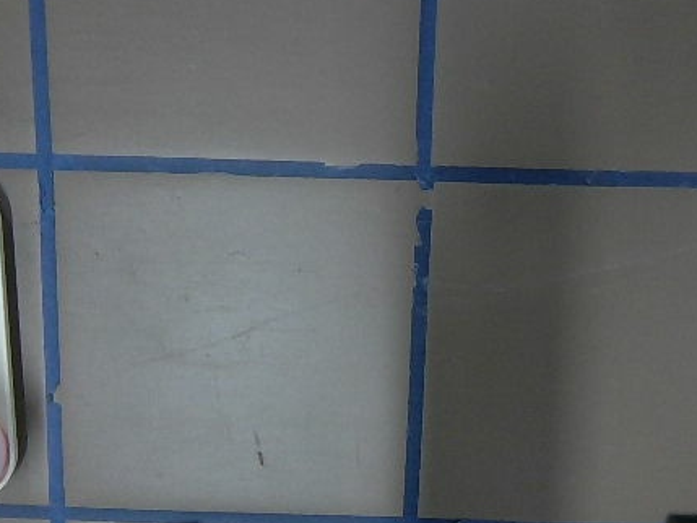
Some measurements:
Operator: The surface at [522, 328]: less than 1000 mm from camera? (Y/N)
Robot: Y
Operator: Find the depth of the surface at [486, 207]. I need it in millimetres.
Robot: 476 mm
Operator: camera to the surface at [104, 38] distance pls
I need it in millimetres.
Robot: 468 mm
